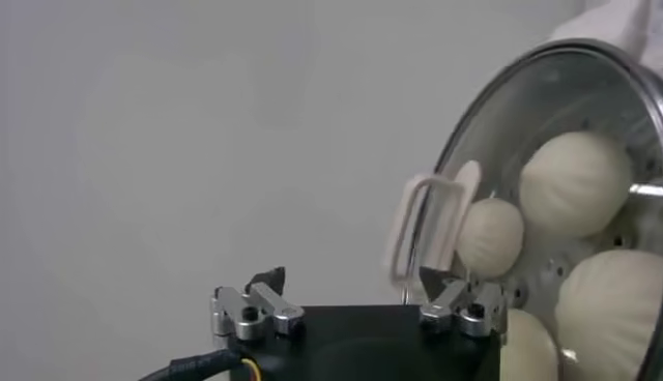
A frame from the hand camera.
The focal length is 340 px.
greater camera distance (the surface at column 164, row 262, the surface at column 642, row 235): the surface at column 164, row 262
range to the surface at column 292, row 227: 57.1 cm
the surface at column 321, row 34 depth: 52.6 cm
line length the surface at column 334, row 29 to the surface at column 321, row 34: 2.1 cm
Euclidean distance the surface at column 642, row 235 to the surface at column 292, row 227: 44.7 cm
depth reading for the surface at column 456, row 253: 34.9 cm
